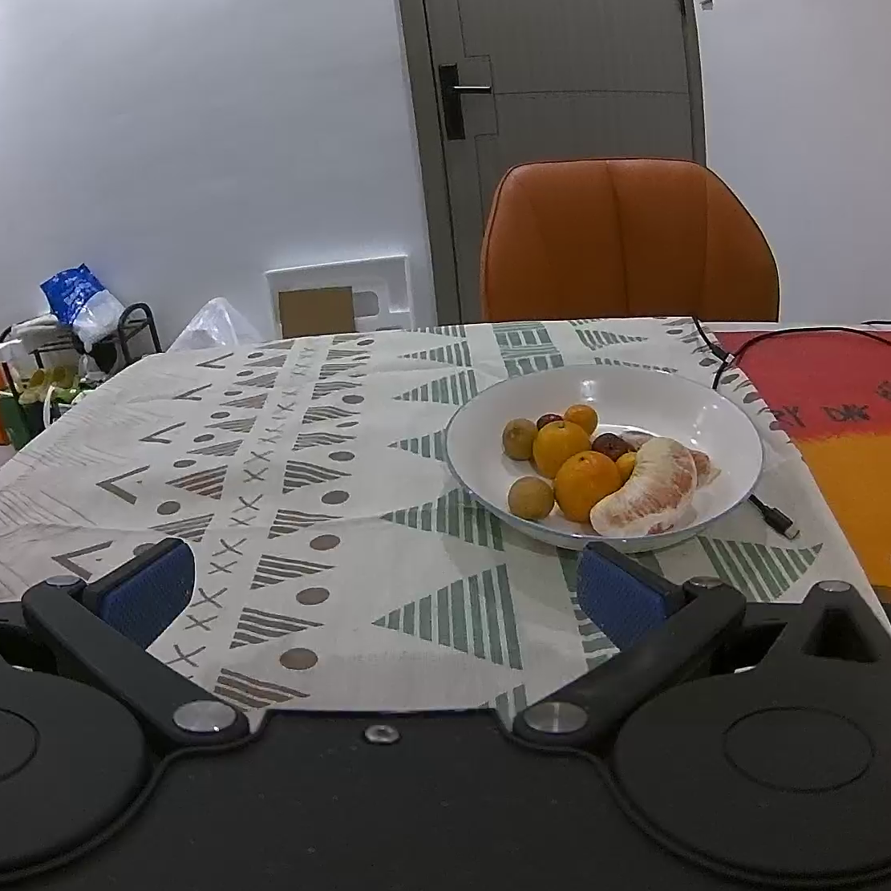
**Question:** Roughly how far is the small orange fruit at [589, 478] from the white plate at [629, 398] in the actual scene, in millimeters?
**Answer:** 125mm

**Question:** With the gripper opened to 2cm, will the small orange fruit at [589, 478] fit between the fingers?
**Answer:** no

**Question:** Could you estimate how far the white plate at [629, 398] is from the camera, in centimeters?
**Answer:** 42.0cm

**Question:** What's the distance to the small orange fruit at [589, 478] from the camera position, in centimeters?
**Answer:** 32.5cm

